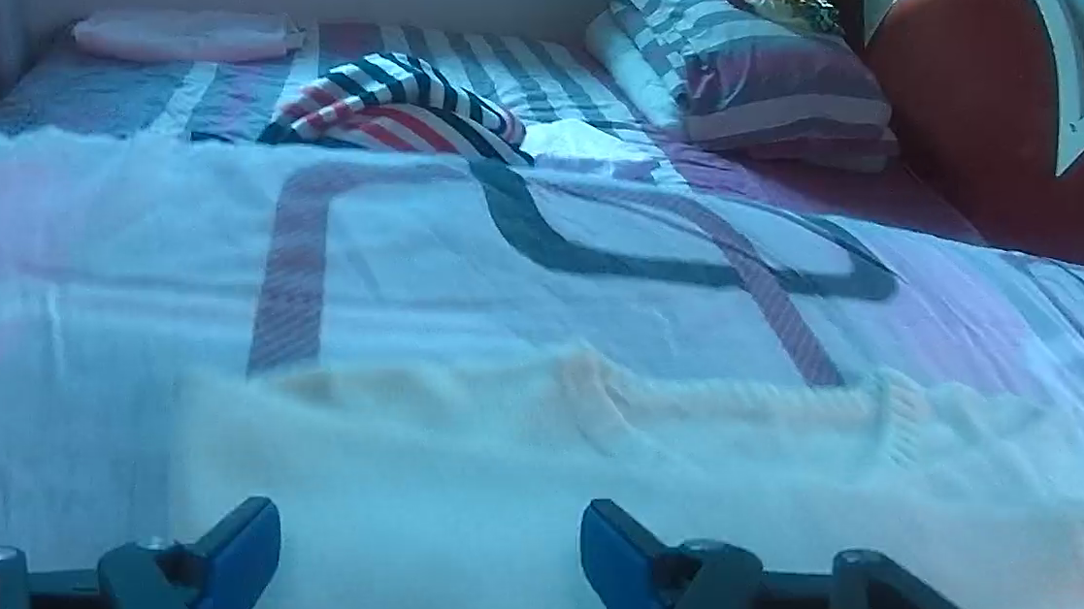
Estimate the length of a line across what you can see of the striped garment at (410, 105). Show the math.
Actual span ≈ 28.9 cm
Opposite edges: (295, 95), (514, 114)
Apparent span = √((514 - 295)² + (114 - 95)²) = 220 px
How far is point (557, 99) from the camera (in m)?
1.418
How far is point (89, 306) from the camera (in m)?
0.265
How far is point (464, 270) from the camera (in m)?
0.326
